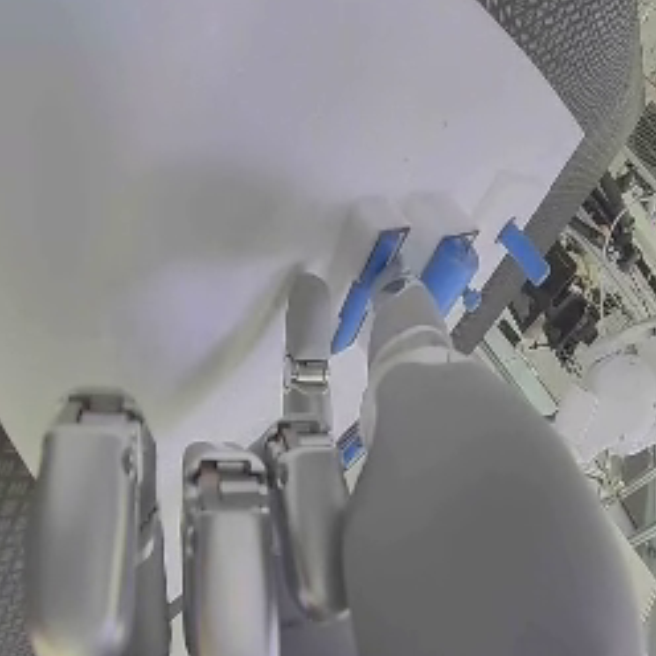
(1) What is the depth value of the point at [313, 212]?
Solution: 10.9 cm.
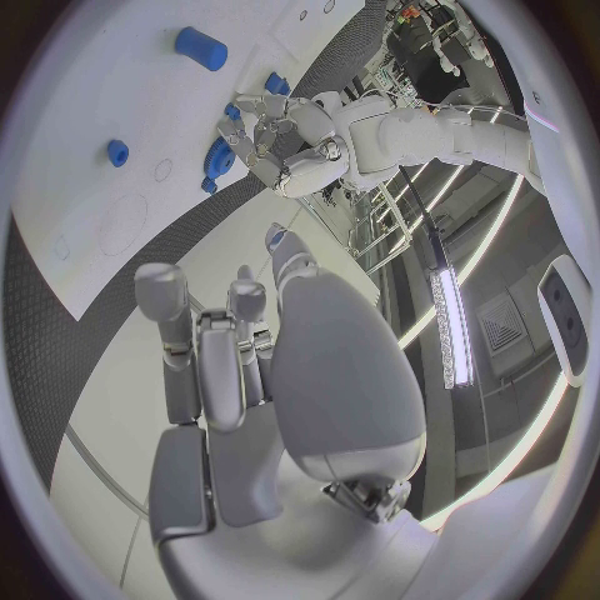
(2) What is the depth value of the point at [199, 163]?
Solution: 18.2 cm.
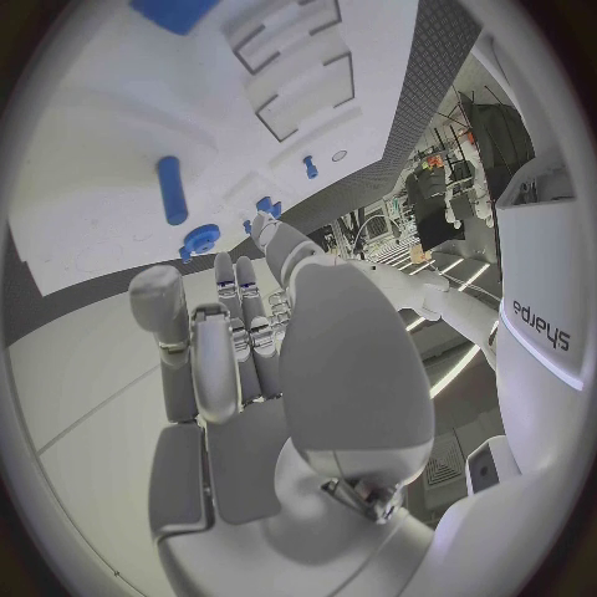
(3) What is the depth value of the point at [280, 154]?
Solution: 15.4 cm.
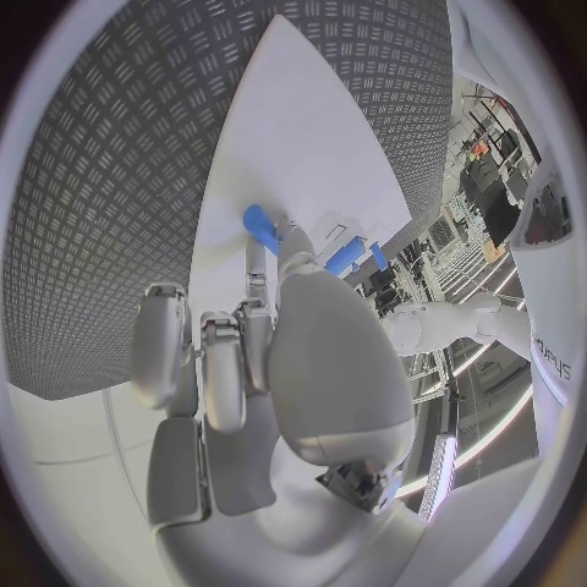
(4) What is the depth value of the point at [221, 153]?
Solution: 6.3 cm.
